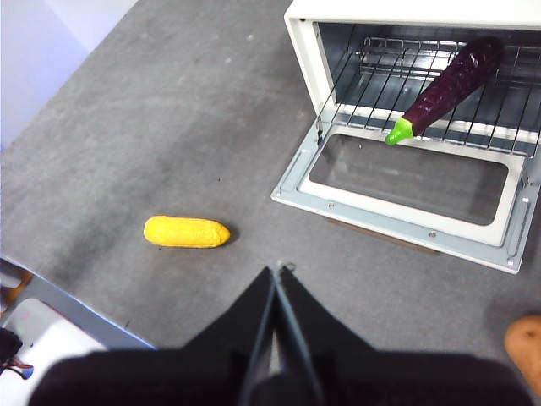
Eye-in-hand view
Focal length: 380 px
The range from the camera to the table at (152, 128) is 71.8 centimetres.
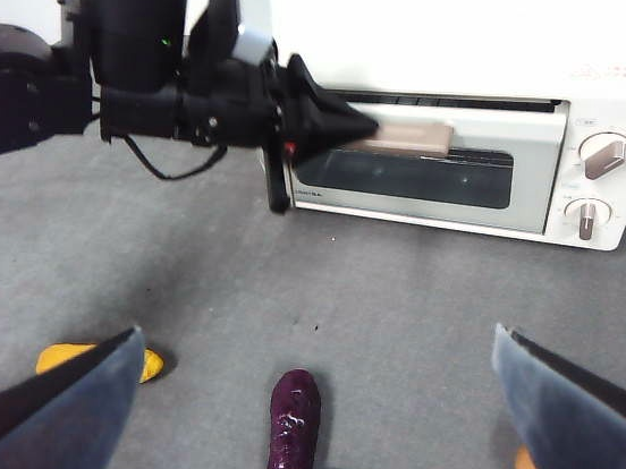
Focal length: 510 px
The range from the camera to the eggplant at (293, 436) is 42.5 centimetres.
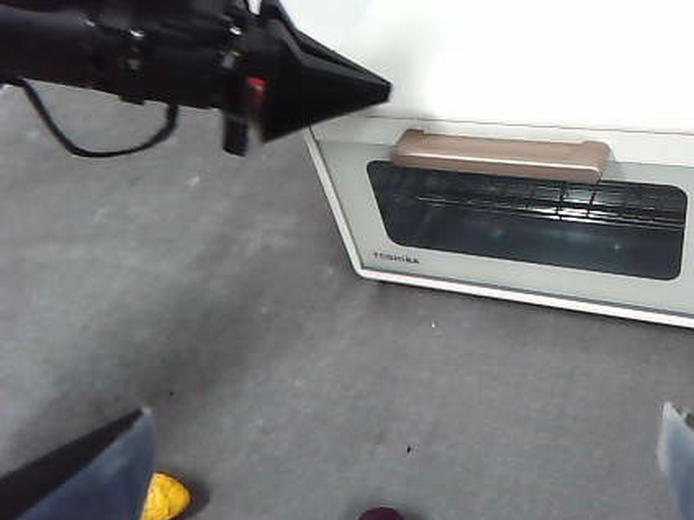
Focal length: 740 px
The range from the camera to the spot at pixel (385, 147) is 50.6 centimetres.
